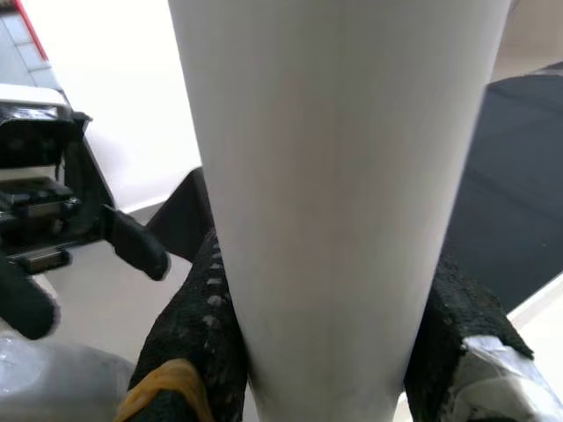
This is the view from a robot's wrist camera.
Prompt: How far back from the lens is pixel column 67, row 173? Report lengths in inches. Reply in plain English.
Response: It's about 8.8in away.

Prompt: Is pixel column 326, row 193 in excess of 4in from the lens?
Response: nope

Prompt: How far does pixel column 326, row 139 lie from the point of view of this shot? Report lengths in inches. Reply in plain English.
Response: 1.8in from the camera.

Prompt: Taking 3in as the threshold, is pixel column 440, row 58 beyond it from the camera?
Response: nope

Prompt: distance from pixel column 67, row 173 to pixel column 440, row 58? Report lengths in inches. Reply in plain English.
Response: I get 9.4in.

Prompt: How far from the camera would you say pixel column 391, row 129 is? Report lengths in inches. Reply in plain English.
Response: Looks like 1.8in.

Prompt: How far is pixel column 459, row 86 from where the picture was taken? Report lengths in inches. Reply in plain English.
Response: Maybe 1.8in.

